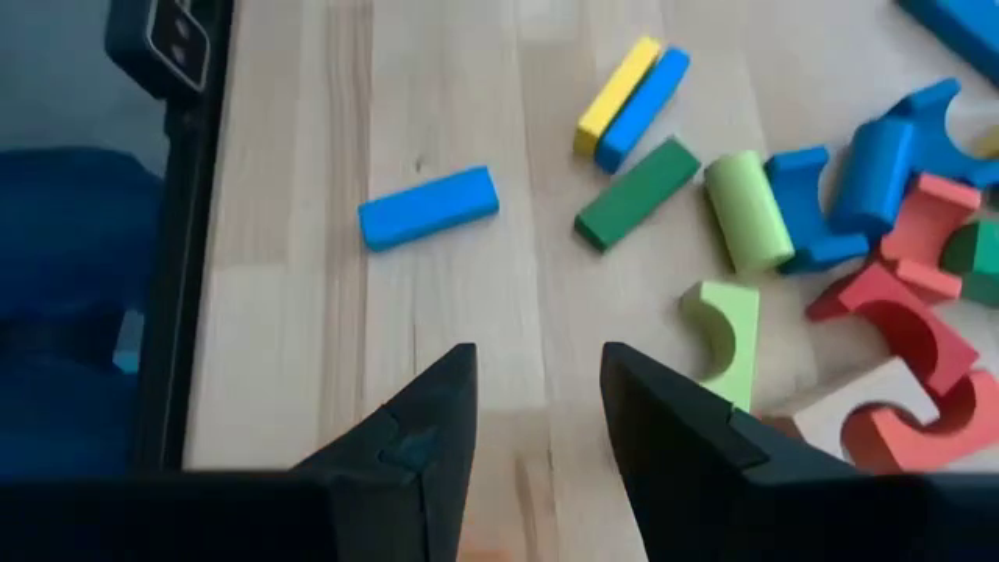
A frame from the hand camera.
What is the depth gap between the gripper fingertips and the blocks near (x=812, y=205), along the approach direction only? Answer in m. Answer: 0.174m
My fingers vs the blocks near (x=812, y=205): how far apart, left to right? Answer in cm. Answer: 16.0cm to the right
